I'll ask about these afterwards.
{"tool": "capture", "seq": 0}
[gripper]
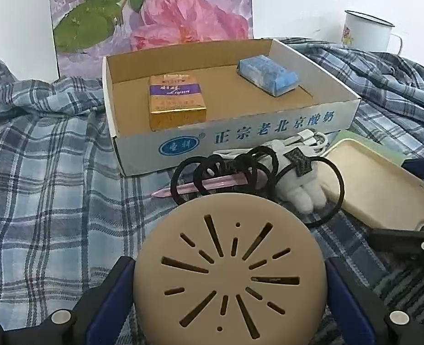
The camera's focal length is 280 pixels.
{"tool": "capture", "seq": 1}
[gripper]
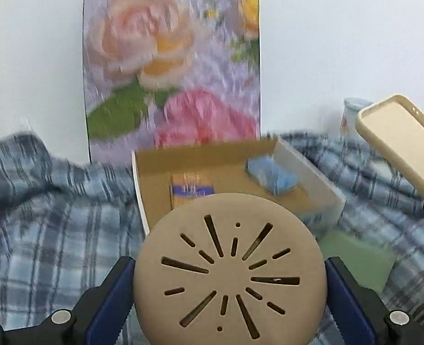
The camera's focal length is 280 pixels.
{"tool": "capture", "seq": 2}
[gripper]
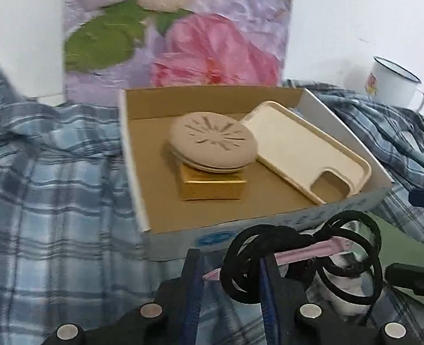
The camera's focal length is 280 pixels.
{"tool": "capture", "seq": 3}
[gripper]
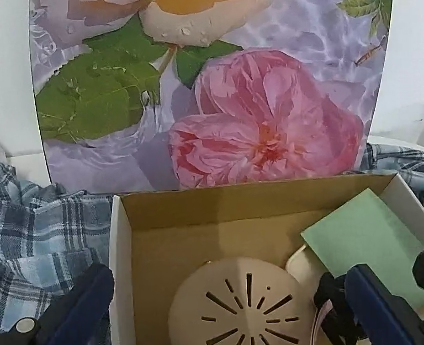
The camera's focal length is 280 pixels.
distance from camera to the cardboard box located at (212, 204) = 8 inches
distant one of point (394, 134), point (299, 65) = Point (394, 134)
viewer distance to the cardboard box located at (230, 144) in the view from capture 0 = 9 inches
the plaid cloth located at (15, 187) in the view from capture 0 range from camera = 8 inches
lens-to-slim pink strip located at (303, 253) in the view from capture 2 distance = 5 inches
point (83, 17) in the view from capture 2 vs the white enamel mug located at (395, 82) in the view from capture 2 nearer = Point (83, 17) in the view from capture 2
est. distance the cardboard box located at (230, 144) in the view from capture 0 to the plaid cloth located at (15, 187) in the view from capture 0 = 8 inches
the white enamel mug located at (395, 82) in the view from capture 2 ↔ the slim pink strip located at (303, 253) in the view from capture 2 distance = 18 inches
